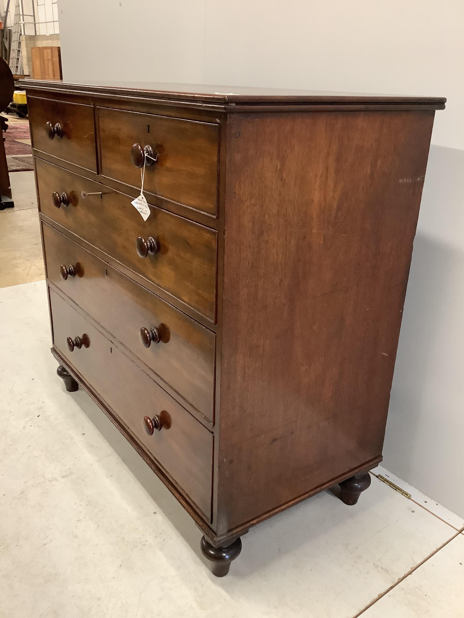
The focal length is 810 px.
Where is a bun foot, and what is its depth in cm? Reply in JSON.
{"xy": [220, 555], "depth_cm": 183.6}
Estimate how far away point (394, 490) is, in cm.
218.9
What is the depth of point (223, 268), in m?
1.571
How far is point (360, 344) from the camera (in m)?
1.893
